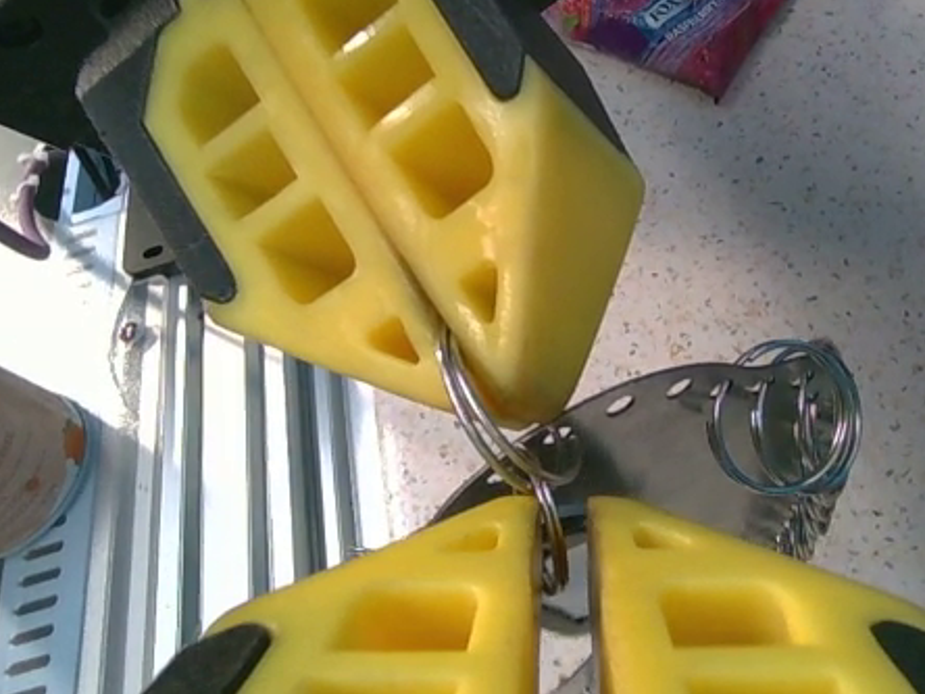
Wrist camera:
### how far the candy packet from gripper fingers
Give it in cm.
34.0

